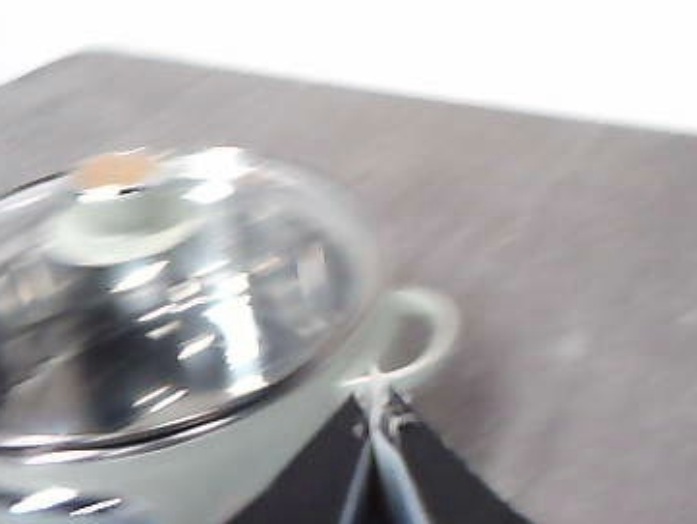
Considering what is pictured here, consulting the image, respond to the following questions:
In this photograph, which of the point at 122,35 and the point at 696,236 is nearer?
the point at 696,236

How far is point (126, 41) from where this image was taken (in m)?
1.09

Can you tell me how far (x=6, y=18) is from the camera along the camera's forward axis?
3.609 ft

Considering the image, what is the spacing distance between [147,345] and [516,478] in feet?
0.74

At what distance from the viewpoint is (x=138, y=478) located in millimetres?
342

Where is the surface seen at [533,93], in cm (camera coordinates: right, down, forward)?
(18.3, -16.6, 85.2)

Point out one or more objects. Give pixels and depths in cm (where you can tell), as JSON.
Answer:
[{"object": "lid", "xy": [128, 296]}, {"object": "steamer", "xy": [109, 461], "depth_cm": 33.7}]

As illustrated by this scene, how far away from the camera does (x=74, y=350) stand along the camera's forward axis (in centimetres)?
50.1

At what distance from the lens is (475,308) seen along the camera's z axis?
601mm

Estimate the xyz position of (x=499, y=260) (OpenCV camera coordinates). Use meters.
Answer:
(0.112, -0.001, 0.645)

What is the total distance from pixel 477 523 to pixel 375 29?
2.810 ft

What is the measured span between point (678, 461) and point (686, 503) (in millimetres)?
29

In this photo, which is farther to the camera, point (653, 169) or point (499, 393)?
point (653, 169)

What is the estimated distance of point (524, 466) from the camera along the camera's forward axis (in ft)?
1.58

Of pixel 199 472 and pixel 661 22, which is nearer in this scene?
pixel 199 472

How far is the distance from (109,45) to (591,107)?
621mm

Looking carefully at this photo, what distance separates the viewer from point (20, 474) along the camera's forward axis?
0.34 metres

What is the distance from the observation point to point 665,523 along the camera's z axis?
0.44 metres
